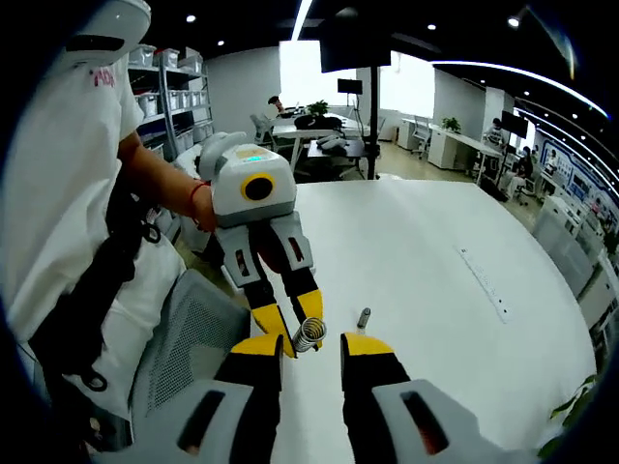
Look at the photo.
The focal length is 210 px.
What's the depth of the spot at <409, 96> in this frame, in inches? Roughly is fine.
Roughly 142 inches from the viewpoint.
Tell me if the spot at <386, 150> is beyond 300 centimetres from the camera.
Yes
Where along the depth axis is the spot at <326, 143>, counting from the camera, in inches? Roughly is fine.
Its depth is about 35 inches.
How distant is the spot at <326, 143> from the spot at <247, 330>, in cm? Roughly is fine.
It's about 86 centimetres.
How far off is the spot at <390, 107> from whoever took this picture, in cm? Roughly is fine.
Its depth is about 383 centimetres.
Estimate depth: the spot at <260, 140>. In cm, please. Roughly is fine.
307 centimetres.
